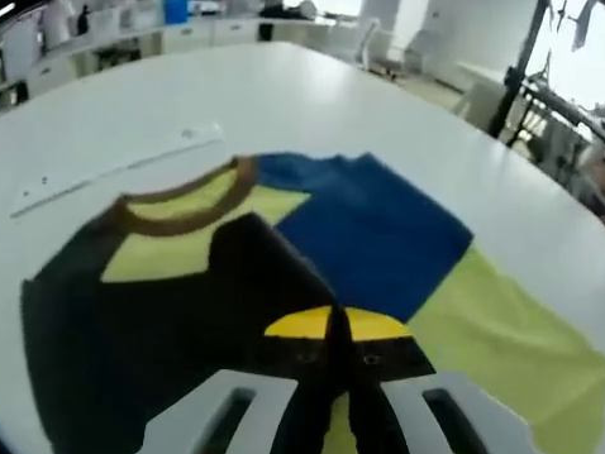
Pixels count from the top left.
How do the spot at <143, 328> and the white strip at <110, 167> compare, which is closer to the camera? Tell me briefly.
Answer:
Looks like the spot at <143, 328>.
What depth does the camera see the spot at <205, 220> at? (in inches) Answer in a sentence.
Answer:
The spot at <205, 220> sits about 7.7 inches away.
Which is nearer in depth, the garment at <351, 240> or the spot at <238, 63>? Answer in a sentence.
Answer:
I'd say the garment at <351, 240>.
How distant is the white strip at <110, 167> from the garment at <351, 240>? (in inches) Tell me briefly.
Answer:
roughly 10.1 inches
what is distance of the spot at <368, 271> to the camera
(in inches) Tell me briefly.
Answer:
Roughly 6.9 inches.
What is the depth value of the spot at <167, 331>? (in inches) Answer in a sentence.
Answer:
That's 5.2 inches.
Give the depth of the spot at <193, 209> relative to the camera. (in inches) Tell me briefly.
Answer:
7.9 inches or so.
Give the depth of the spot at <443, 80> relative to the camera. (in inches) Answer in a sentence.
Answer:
It's 138.5 inches away.
